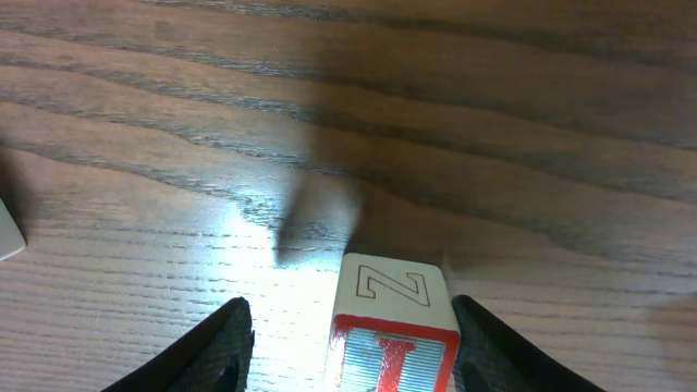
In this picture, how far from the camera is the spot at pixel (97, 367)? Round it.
About 0.13 meters.
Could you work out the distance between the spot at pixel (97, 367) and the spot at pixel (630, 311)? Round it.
About 0.19 meters.
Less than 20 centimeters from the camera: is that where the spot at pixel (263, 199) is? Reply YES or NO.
YES.
